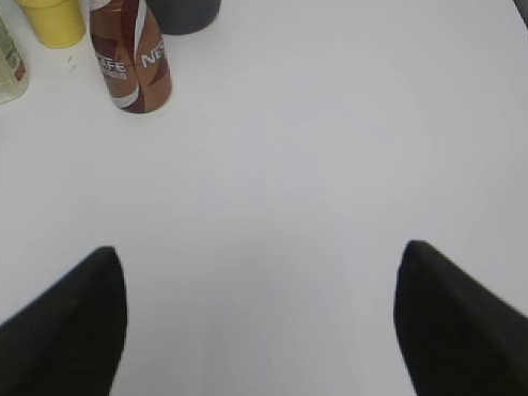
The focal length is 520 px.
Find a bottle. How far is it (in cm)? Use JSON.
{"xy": [124, 30], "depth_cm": 39.8}
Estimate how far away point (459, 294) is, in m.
0.093
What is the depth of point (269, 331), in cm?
34.2
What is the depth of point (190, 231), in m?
0.388
